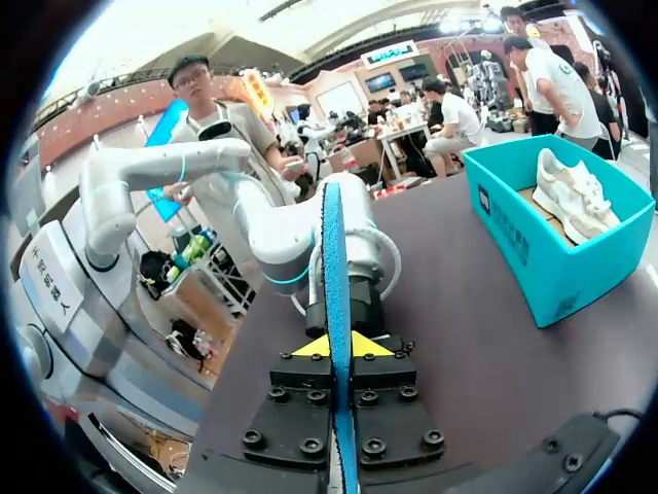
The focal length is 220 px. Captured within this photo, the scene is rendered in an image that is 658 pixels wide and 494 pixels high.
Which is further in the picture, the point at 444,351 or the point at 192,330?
the point at 192,330

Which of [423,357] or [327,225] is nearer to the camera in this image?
[327,225]

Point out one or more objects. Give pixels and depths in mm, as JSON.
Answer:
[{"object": "insole", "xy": [331, 248], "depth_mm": 86}]

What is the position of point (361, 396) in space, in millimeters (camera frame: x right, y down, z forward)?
(6, 51, 65)

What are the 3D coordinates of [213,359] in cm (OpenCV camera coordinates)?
(-123.0, 100.2, 158.6)

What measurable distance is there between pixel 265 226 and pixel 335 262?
28.6 centimetres

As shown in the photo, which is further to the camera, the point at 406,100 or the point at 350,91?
the point at 350,91

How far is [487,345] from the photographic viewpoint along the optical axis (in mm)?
230

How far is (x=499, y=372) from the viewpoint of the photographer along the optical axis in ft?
0.633

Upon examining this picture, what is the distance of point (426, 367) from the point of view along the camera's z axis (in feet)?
0.837

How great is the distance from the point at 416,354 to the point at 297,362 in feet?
0.840

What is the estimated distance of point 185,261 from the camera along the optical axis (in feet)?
5.376

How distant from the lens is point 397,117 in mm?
2141

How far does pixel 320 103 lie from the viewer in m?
6.212

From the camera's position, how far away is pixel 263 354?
40.9 centimetres

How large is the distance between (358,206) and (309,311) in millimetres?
182

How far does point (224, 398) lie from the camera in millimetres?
339

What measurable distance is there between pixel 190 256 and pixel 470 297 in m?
2.081
